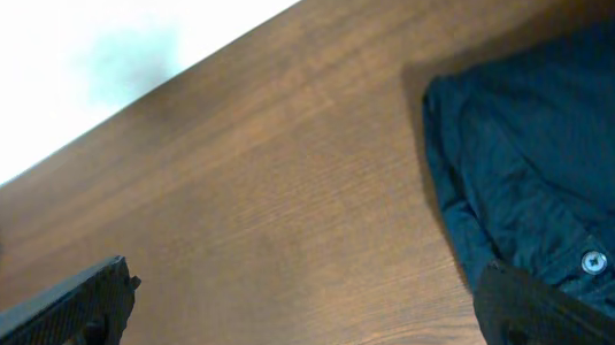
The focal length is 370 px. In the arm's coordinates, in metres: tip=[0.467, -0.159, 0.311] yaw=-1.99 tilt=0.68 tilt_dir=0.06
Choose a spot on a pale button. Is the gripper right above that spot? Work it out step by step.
Pale button: at (594, 263)
Going straight down, the gripper lands at: (411, 221)
Error right in the picture ≈ 0.156 m
Error up in the picture ≈ -0.031 m
Picture right, in the arm's axes = (cos(yaw), sin(yaw)) = (cos(-1.99), sin(-1.99)) = (-0.407, -0.913)
Picture up, in the arm's axes = (-sin(yaw), cos(yaw)) = (0.913, -0.407)
Move = error right × picture right + error up × picture up = 0.156 × (-0.407, -0.913) + (-0.031) × (0.913, -0.407) = (-0.092, -0.130) m
New position = tip + move = (0.467, -0.159) + (-0.092, -0.130) = (0.375, -0.289) m
Distance to move = √((-0.092)² + (-0.130)²) = 0.159 m
Lined up (within 0.02 m)? 0.159 ≥ 0.02, so no
